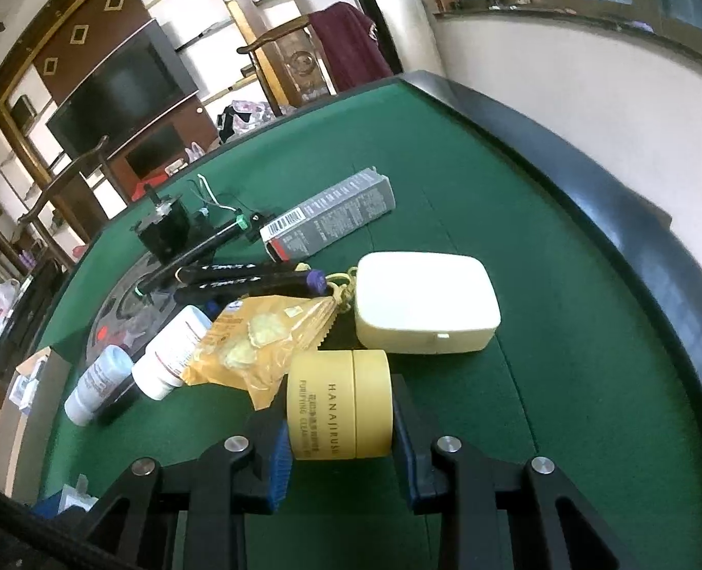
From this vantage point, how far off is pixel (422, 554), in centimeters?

8.6 centimeters

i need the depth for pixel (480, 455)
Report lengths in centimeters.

7.0 centimeters

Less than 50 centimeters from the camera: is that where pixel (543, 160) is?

yes

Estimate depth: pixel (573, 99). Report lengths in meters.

0.747 meters

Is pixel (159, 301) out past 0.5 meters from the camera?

no

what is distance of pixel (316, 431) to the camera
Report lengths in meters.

0.092 meters

